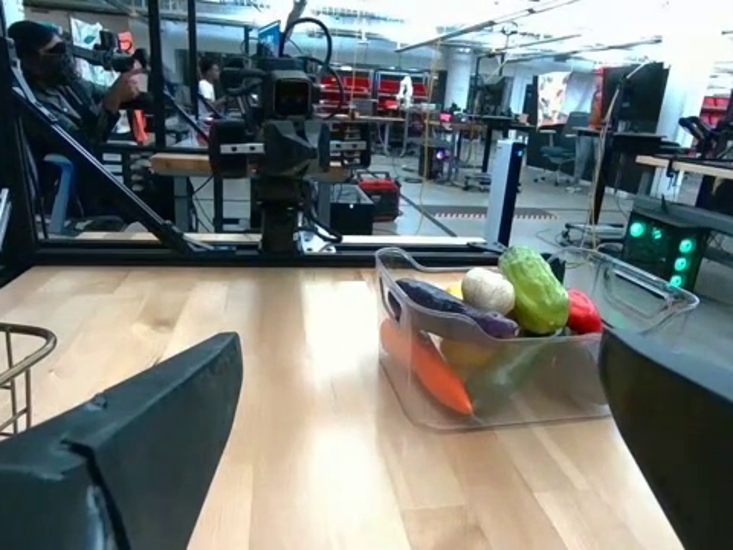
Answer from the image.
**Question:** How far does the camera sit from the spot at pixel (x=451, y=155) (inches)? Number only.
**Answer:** 194.0

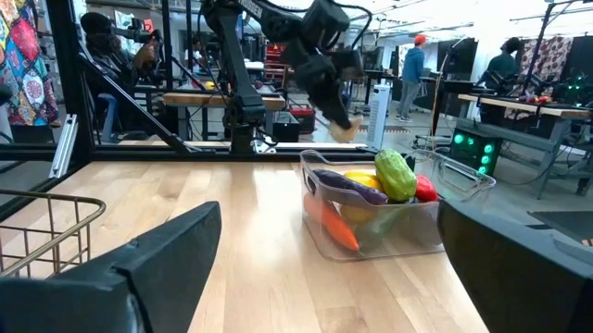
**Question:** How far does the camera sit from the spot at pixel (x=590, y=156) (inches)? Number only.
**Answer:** 122.7

